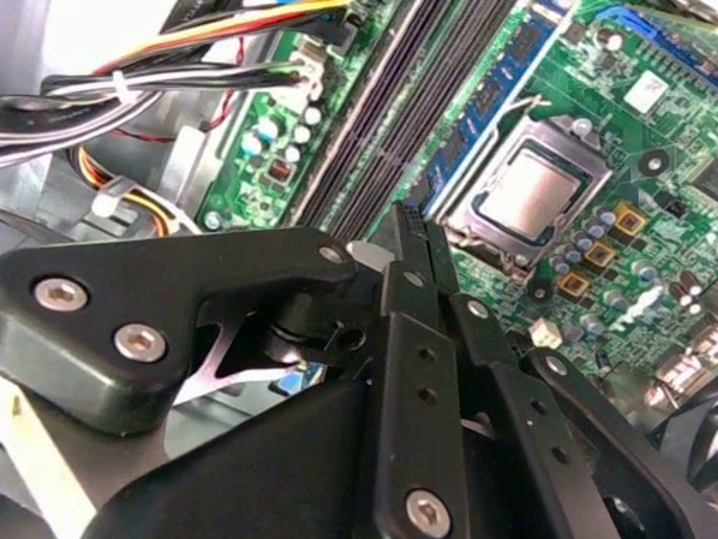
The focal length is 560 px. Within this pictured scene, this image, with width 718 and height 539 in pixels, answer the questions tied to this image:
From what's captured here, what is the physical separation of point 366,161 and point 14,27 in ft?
0.501

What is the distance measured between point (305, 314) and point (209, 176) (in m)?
0.157

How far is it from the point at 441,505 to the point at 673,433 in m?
0.209

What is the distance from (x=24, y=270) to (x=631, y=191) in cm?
23.0

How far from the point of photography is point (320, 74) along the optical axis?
19.5 centimetres

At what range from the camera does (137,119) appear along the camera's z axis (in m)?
0.245

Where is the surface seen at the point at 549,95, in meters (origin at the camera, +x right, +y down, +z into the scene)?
(0.074, -0.068, 0.218)

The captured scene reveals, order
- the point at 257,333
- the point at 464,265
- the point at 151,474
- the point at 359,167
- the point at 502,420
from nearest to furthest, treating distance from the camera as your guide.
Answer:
the point at 151,474 → the point at 502,420 → the point at 257,333 → the point at 359,167 → the point at 464,265

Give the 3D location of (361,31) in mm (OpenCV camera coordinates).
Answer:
(1, -88, 209)

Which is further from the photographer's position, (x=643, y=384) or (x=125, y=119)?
(x=643, y=384)

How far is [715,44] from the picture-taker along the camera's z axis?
0.148 metres

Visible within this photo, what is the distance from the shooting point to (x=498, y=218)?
0.786 ft

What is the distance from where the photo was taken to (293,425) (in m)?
0.077

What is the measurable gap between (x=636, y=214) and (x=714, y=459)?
0.104 metres

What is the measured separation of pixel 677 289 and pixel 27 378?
10.47 inches

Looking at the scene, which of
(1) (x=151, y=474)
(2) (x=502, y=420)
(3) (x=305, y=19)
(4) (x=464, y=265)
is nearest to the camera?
(1) (x=151, y=474)

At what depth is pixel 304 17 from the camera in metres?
0.168

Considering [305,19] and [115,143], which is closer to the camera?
[305,19]

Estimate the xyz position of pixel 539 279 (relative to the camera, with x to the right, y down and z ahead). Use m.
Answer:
(0.084, 0.005, 0.261)

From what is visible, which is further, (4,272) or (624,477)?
(624,477)

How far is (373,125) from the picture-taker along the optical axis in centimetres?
22.1

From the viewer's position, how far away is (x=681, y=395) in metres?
0.281

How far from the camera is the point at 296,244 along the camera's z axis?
116mm
